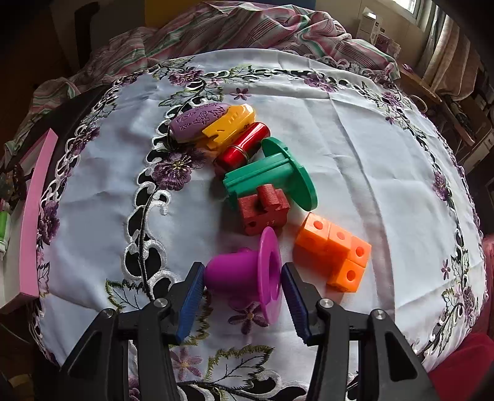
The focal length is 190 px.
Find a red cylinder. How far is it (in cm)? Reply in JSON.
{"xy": [244, 147], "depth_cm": 16.1}
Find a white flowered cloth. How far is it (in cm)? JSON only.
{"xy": [355, 138], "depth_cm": 20.0}
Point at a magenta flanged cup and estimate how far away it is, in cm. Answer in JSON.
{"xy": [247, 277], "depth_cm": 9.6}
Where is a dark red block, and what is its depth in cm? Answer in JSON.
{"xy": [262, 209], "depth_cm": 12.0}
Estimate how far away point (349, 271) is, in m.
0.12
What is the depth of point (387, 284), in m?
0.13
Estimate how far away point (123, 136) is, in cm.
19.5
